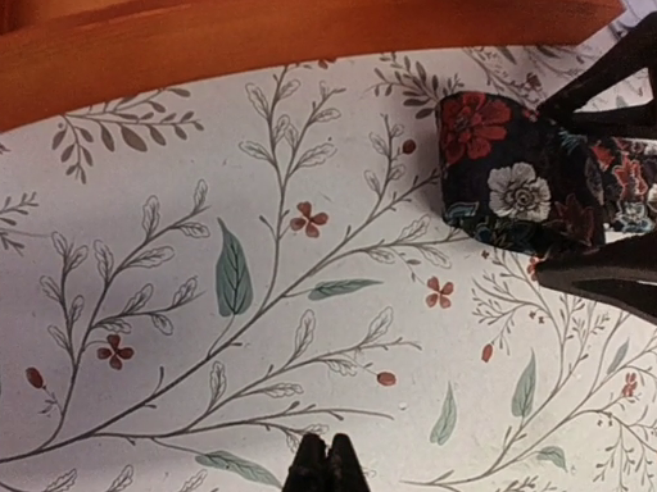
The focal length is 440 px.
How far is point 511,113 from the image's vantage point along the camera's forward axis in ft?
0.481

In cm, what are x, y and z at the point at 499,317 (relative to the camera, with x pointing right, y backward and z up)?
(7.7, -18.6, -3.2)

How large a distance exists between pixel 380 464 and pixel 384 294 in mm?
69

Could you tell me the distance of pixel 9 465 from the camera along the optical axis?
0.117m

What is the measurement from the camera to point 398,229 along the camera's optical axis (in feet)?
0.584

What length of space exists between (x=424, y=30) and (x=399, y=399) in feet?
0.528

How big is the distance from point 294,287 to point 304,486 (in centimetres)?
9.4

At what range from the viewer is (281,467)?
14.8cm

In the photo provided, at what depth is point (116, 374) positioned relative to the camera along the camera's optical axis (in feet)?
0.450

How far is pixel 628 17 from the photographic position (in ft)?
0.915

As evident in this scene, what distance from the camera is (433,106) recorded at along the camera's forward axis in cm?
19.6

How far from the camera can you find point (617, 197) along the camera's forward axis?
0.691 ft

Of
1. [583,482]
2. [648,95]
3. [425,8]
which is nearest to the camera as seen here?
[425,8]

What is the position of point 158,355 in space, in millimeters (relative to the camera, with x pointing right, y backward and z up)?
(-59, -143, -39)

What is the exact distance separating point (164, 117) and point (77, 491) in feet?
0.481

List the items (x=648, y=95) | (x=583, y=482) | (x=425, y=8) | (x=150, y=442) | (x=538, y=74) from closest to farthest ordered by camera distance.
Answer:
(x=150, y=442) < (x=425, y=8) < (x=583, y=482) < (x=538, y=74) < (x=648, y=95)

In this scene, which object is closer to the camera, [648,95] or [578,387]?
[578,387]

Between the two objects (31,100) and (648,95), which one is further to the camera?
(648,95)

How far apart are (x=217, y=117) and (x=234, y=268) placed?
0.060 metres

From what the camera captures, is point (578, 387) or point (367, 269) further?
point (578, 387)

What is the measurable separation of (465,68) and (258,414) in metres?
0.190

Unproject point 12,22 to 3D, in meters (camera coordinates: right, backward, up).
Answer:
(-0.140, -0.141, 0.098)

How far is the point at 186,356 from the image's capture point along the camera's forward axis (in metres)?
0.146
